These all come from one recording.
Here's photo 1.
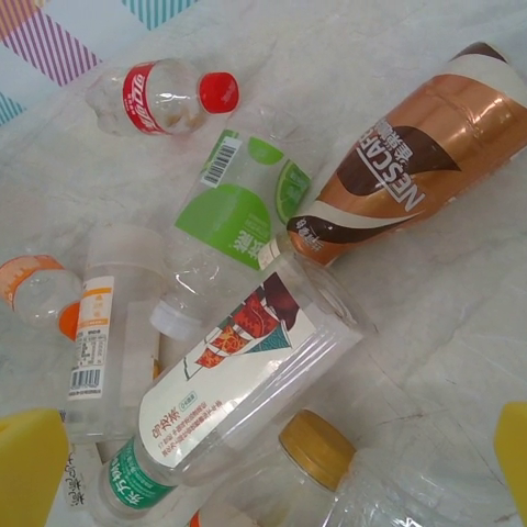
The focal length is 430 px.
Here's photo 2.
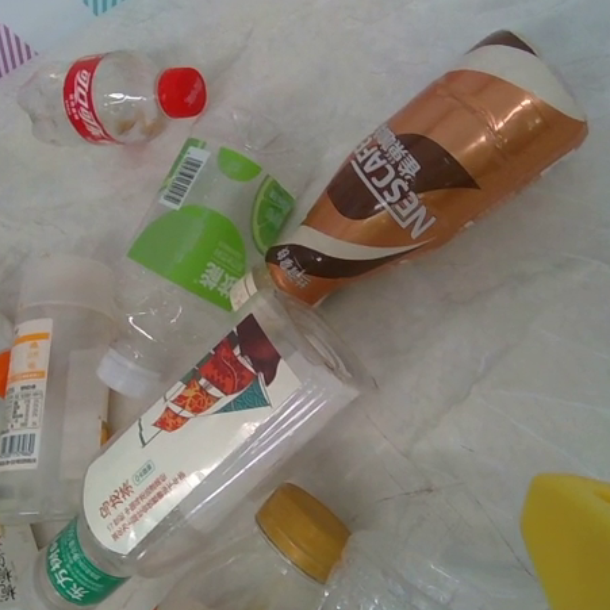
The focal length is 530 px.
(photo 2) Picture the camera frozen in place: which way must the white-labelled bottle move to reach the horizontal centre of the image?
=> right
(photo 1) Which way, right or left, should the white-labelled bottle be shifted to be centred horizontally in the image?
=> right
